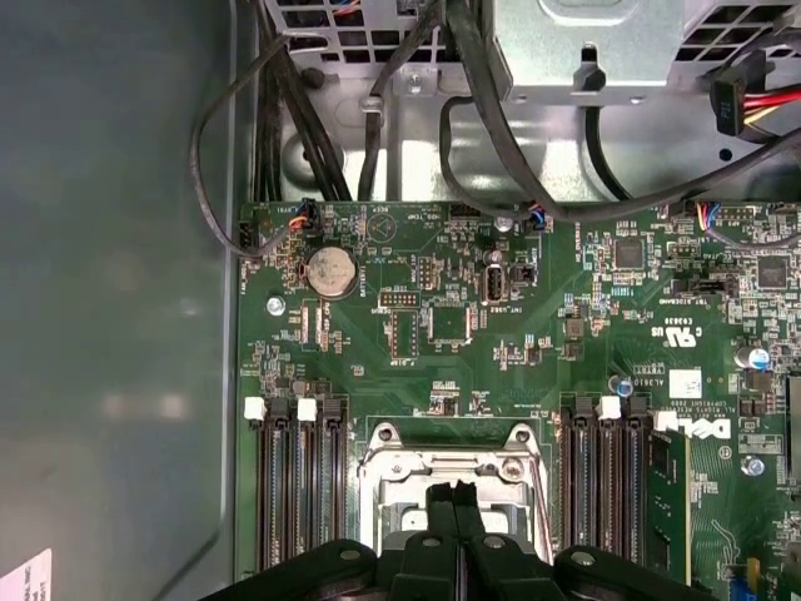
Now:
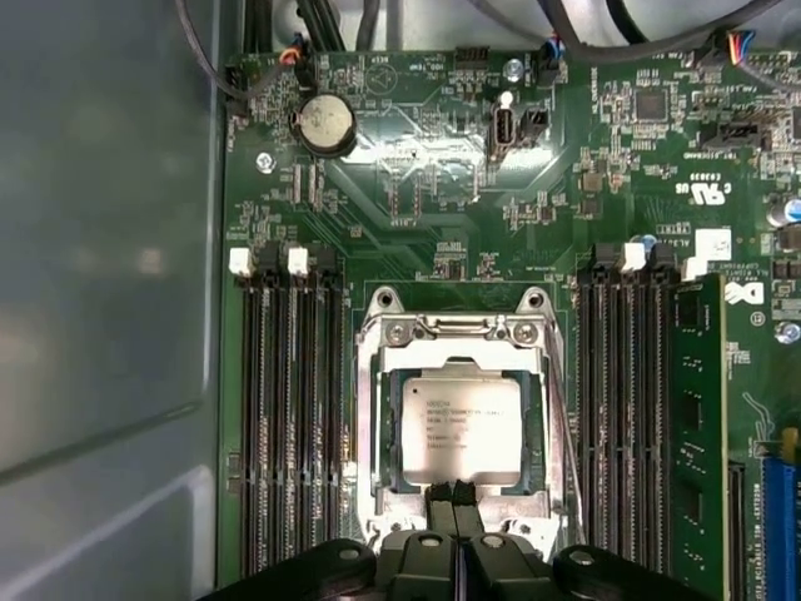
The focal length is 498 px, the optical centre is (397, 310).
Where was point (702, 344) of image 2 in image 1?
[671, 492]
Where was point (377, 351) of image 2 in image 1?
[378, 483]
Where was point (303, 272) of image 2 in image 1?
[311, 420]
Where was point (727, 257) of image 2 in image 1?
[698, 395]
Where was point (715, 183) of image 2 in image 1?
[687, 327]
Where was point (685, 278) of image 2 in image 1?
[657, 427]
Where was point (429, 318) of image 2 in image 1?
[426, 454]
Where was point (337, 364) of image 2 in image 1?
[342, 493]
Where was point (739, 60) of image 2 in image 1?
[706, 228]
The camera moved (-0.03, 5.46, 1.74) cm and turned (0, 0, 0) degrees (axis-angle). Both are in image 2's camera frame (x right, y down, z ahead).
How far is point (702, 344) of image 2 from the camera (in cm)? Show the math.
Match in image 1: (671, 492)
Lens distortion: small
Corrected for the turn = (671, 492) rotated by (0, 0, 0) degrees = (671, 492)
Parallax in y = 492 - 344 = 148 px
Pixels from centre = 492 - 310 = 182 px
Depth = (focal length × move down - pixels from centre × move ahead) / parallax = (498 × 5.46 - 182 × 1.74) / 148 = (2719.08 - 316.68) / 148 = 2402.4 / 148 = 16.2 cm
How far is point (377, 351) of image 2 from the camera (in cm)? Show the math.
Match in image 1: (378, 483)
Lens distortion: small
Corrected for the turn = (378, 483) rotated by (0, 0, 0) degrees = (378, 483)
Parallax in y = 483 - 351 = 132 px
Pixels from centre = 483 - 310 = 173 px
Depth = (focal length × move down - pixels from centre × move ahead) / parallax = (498 × 5.46 - 173 × 1.74) / 132 = (2719.08 - 301.02) / 132 = 2418.06 / 132 = 18.3 cm
